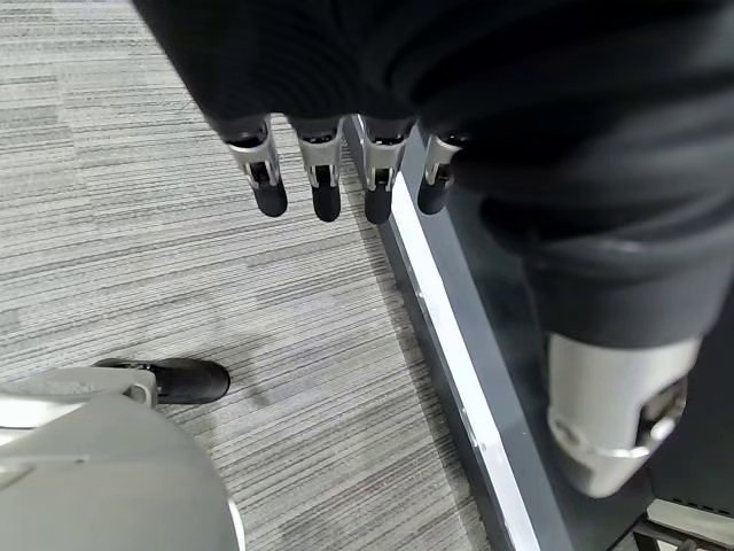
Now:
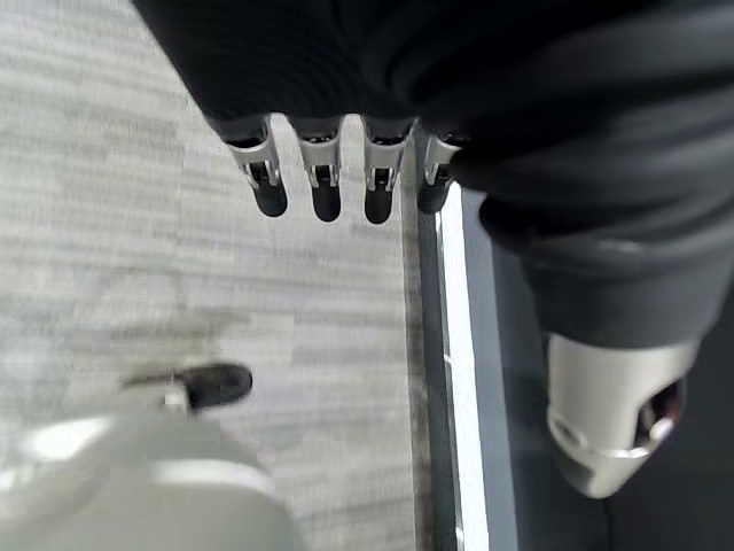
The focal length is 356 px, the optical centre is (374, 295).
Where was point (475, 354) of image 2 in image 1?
[431, 238]
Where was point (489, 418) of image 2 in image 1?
[462, 295]
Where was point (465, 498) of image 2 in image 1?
[459, 374]
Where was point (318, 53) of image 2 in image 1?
on the gripper
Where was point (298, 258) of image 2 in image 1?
[229, 203]
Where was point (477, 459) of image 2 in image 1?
[461, 336]
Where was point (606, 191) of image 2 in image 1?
on the gripper
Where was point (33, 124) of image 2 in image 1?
out of view
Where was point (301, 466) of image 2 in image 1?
[301, 398]
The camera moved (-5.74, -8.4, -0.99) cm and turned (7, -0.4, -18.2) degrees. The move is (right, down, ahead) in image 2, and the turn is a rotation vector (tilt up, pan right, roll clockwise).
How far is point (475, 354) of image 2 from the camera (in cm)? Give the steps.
Same point in image 1: (431, 238)
Lens distortion: small
Corrected for the turn = (431, 238) rotated by (-7, 0.4, 18.2) degrees = (441, 302)
Shift in y = 302 − 354 = -52 px
Pixels from centre = 302 − 295 = 7 px
Depth = (focal length × move down − pixels from centre × move ahead) ÷ shift = (356 × (-8.4) − 7 × (-0.99)) ÷ (-52) = (-2990.4 − (-6.93)) ÷ (-52) = -2983.47 ÷ (-52) = 57.4 cm
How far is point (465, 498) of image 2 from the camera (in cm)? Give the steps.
Same point in image 1: (459, 374)
Lens distortion: small
Corrected for the turn = (459, 374) rotated by (-7, 0.4, 18.2) degrees = (428, 445)
Shift in y = 445 − 498 = -53 px
Pixels from centre = 445 − 295 = 150 px
Depth = (focal length × move down − pixels from centre × move ahead) ÷ shift = (356 × (-8.4) − 150 × (-0.99)) ÷ (-53) = (-2990.4 − (-148.5)) ÷ (-53) = -2841.9 ÷ (-53) = 53.6 cm
